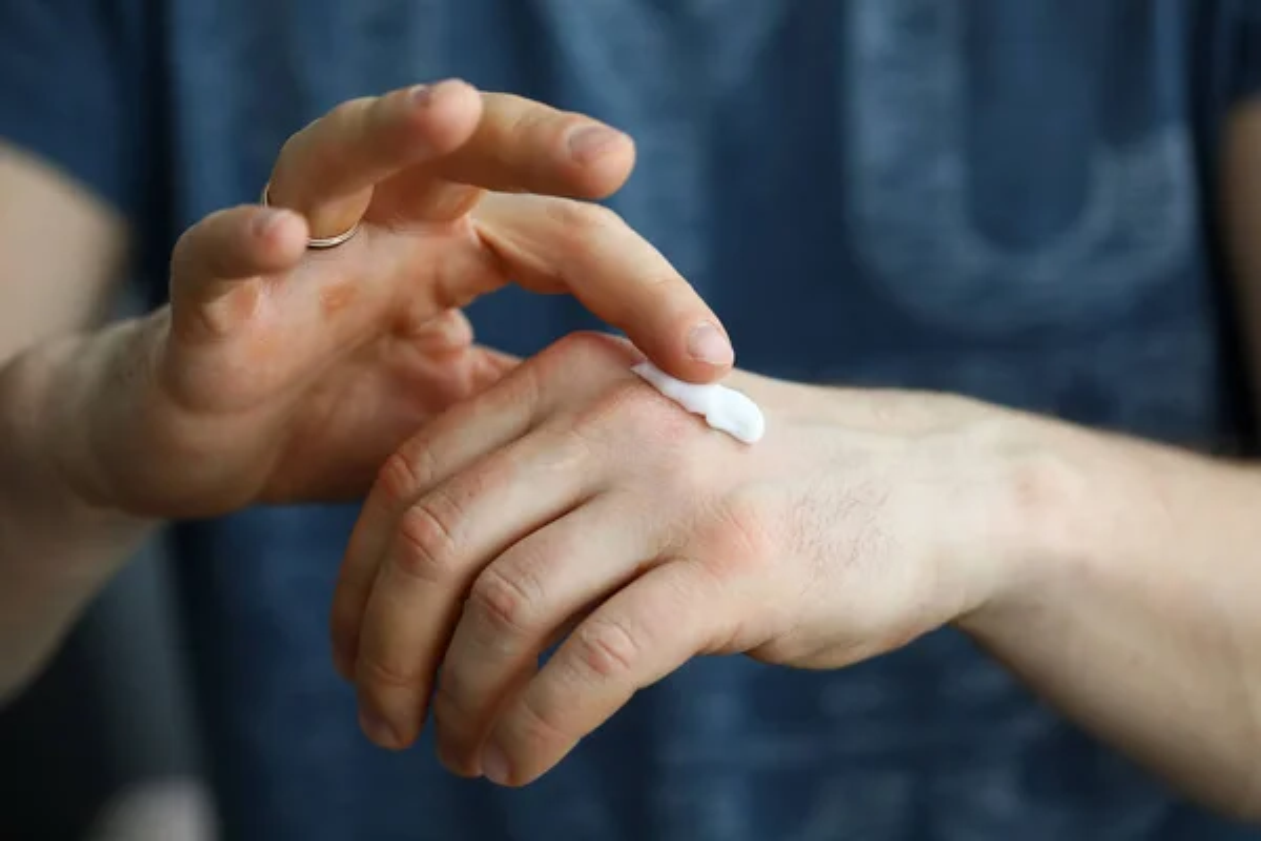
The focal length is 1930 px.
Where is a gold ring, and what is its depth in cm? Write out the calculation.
Position in the image: (318, 240)
Edges: (263, 196), (343, 242)
Size in the image = sqrt((343 - 263)^2 + (242 - 196)^2) = 92 px
Actual size: about 2.0 cm
Depth = focal length * actual size / size in the image = 1930 * 2.0 / 92 = 42.0 cm
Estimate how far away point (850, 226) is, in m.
0.568
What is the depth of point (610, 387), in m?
0.427
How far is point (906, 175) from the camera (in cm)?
56.3
